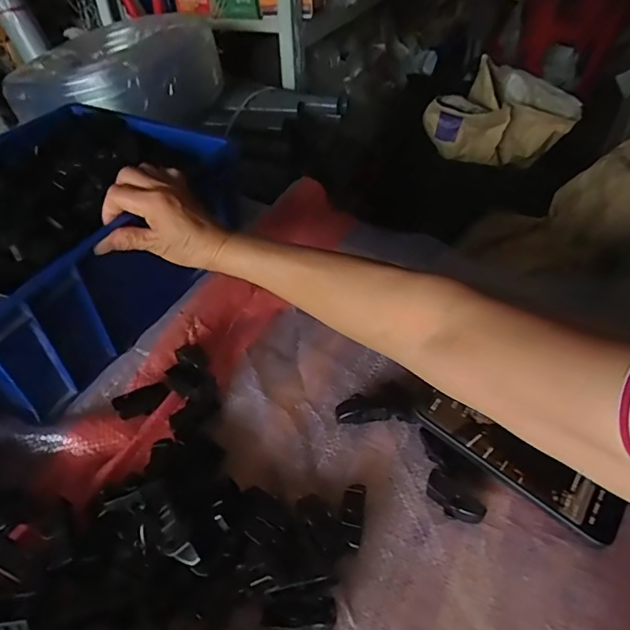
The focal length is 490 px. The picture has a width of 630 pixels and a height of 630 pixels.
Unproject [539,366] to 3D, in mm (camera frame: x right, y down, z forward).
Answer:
(128, 29, 279)

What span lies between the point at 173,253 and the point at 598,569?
16.09 inches

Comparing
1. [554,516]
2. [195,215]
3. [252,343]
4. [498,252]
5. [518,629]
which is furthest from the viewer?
[498,252]

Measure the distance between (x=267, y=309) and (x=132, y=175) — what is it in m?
0.182

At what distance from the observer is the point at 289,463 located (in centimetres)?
39.2

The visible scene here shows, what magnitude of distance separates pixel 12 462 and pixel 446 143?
104.4 centimetres

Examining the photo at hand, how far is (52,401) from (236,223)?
300 millimetres

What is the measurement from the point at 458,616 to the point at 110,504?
25.0cm

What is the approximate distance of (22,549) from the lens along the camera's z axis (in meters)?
0.333

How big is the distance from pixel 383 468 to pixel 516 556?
0.360 ft

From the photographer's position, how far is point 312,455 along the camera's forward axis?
0.402 meters

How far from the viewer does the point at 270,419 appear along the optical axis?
422 millimetres

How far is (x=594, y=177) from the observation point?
84.1 cm

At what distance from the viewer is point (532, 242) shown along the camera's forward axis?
0.940 metres

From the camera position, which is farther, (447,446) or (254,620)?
(447,446)

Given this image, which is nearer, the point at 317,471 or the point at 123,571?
the point at 123,571

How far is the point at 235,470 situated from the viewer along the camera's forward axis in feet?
1.255

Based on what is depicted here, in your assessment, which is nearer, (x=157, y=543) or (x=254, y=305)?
(x=157, y=543)

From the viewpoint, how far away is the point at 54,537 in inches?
13.43

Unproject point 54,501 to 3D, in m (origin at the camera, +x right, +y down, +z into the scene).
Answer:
(-0.194, 0.139, 0.363)

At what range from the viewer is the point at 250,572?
0.317 m

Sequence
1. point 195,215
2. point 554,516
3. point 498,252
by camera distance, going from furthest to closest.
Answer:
point 498,252, point 195,215, point 554,516

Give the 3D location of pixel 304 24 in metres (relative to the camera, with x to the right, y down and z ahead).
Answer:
(-0.020, -0.566, 0.951)
